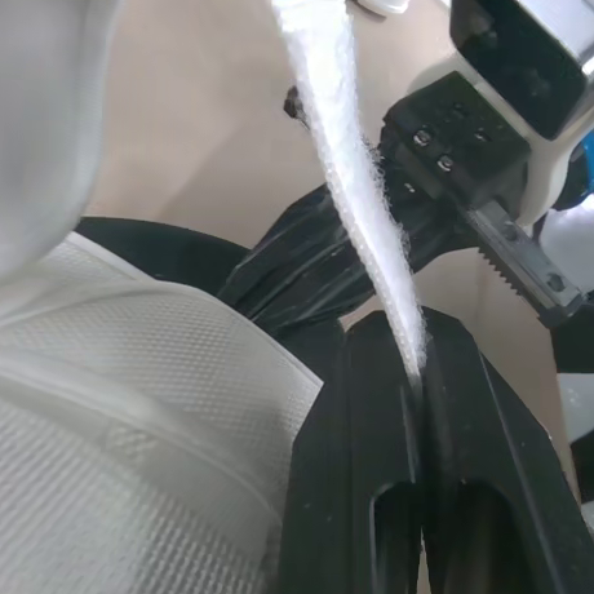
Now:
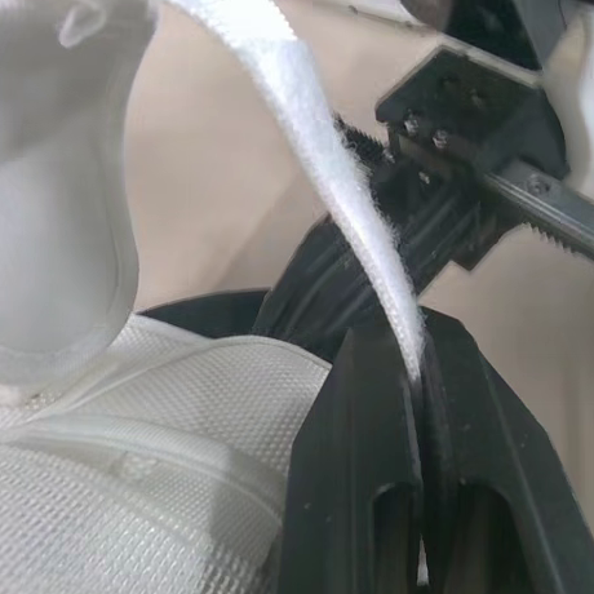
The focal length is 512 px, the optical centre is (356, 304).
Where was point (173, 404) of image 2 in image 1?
[160, 355]
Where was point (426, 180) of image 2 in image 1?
[411, 192]
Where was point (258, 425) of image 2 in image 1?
[252, 395]
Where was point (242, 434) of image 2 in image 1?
[234, 400]
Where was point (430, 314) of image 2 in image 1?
on the gripper
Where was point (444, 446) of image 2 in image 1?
on the gripper
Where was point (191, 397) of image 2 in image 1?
[178, 351]
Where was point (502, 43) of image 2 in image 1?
[524, 107]
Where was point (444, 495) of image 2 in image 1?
on the gripper
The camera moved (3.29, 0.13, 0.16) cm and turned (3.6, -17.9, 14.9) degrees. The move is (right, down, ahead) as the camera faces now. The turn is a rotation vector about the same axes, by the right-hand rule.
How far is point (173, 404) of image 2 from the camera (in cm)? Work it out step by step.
Match in image 1: (160, 355)
Lens distortion: small
With the camera's turn undone = (160, 355) rotated by (-3.6, 17.9, -14.9) degrees = (348, 410)
Disparity in x = 348 − 173 = 175 px
Pixels from centre = 348 − 356 = -8 px
Depth = (focal length × move right − pixels from centre × move ahead) ÷ disparity = (512 × 3.29 − (-8) × 0.16) ÷ 175 = (1684.48 − (-1.28)) ÷ 175 = 1685.76 ÷ 175 = 9.6 cm
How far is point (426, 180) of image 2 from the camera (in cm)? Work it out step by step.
Match in image 1: (411, 192)
Lens distortion: small
With the camera's turn undone = (411, 192) rotated by (-3.6, 17.9, -14.9) degrees = (551, 185)
Disparity in x = 551 − 426 = 125 px
Pixels from centre = 551 − 356 = 195 px
Depth = (focal length × move right − pixels from centre × move ahead) ÷ disparity = (512 × 3.29 − 195 × 0.16) ÷ 125 = (1684.48 − 31.2) ÷ 125 = 1653.28 ÷ 125 = 13.2 cm
